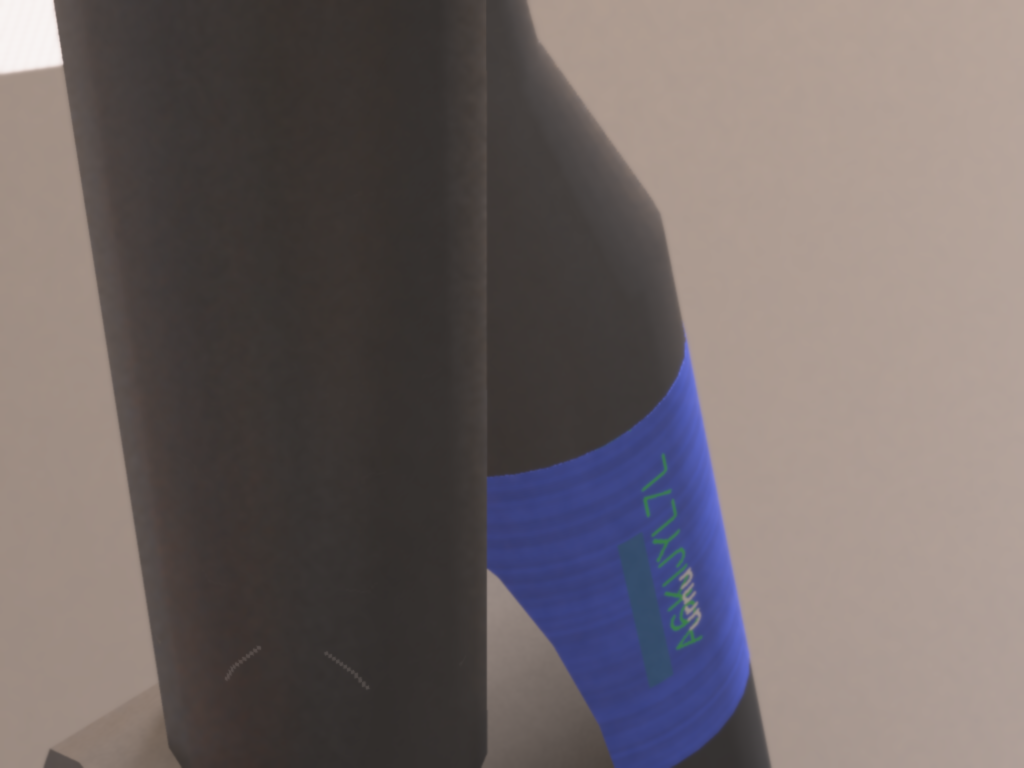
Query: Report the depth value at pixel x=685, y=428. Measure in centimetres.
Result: 55.4
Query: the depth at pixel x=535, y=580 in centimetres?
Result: 55.1
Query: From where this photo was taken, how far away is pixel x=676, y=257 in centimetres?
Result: 77.4
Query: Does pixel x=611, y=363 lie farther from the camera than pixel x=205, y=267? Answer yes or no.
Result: Yes
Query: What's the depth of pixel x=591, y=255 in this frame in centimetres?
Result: 52.4
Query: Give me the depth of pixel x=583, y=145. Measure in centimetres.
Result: 52.4
